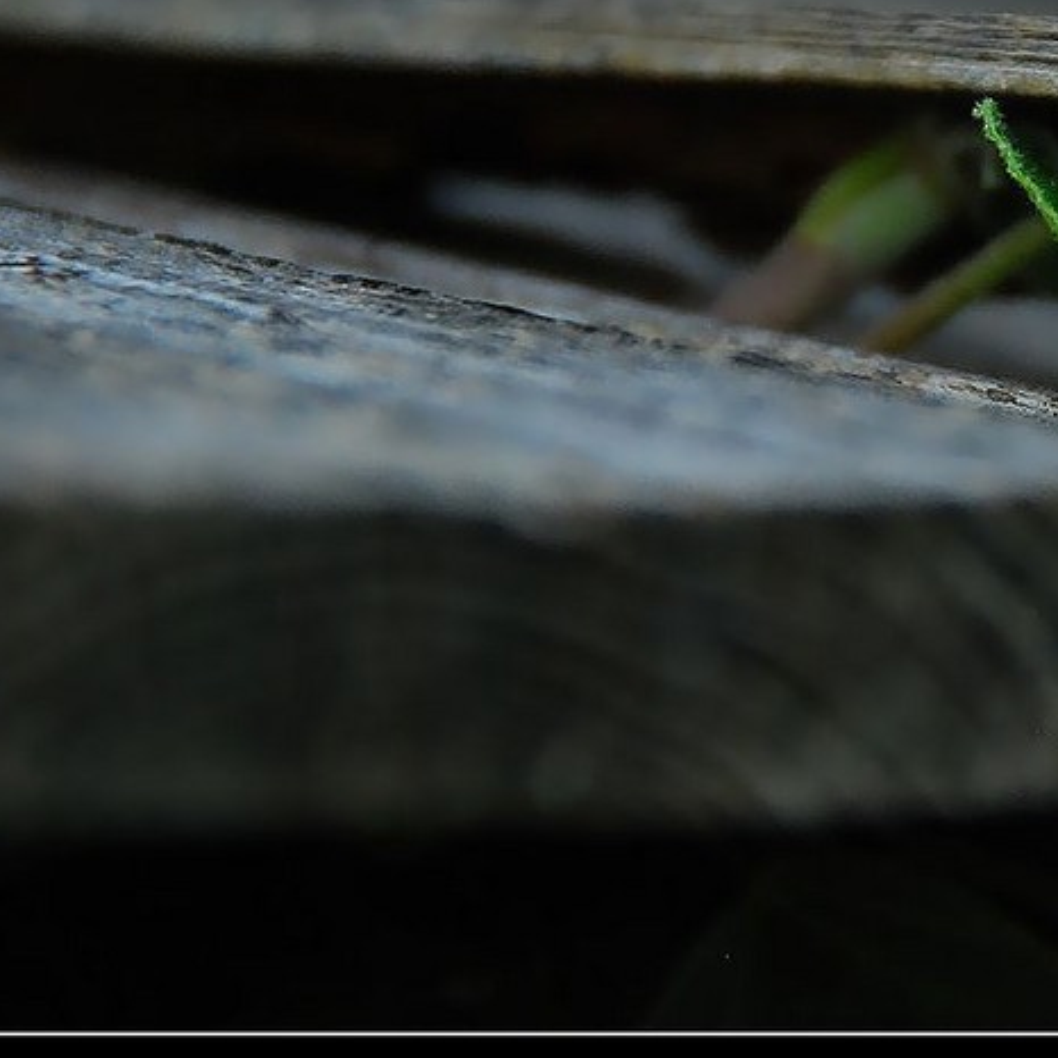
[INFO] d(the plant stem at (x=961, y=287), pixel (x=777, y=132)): 0.018 m
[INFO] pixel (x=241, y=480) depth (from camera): 0.128 m
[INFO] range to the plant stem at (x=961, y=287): 0.205 m
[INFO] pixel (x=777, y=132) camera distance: 0.214 m
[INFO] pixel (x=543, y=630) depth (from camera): 0.131 m
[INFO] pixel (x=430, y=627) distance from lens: 0.131 m
